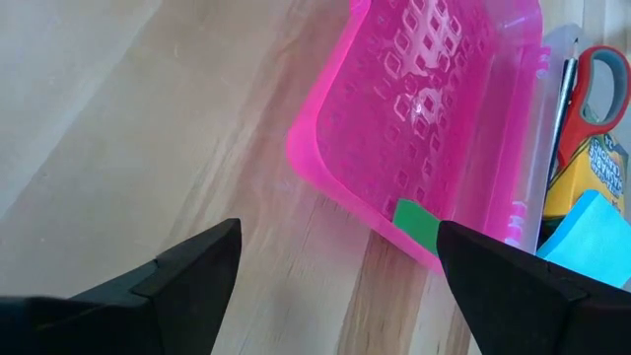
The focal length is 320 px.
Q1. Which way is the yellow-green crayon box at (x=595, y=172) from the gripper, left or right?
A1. Right, no doubt.

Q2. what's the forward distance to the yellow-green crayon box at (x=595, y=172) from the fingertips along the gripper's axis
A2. Roughly 0.113 m.

